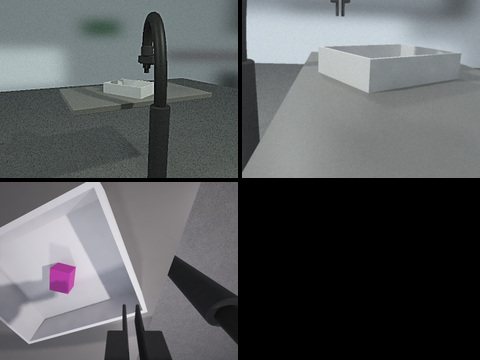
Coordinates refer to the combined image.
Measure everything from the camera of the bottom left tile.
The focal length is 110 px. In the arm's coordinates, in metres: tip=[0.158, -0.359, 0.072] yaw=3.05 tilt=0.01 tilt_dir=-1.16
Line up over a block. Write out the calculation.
Block: pixel (62, 277)
Spot straight below the gripper: (125, 264)
Error right in the picture ~ -0.117 m
Error up in the picture ~ -0.015 m
Picture right, in the arm's axes = (cos(yaw), sin(yaw)) = (cos(3.05), sin(3.05)) = (-0.996, 0.091)
Picture up, in the arm's axes = (-sin(yaw), cos(yaw)) = (-0.091, -0.996)
Move = error right * picture right + error up * picture up = -0.117 * (-0.996, 0.091) + (-0.015) * (-0.091, -0.996) = (0.118, 0.004) m
Target = tip + move = (0.158, -0.359) + (0.118, 0.004) = (0.276, -0.355) m
Distance to move = sqrt(0.118**2 + 0.004**2) = 0.118 m
Already lined up (within 0.02 m)? 0.118 >= 0.02, so no
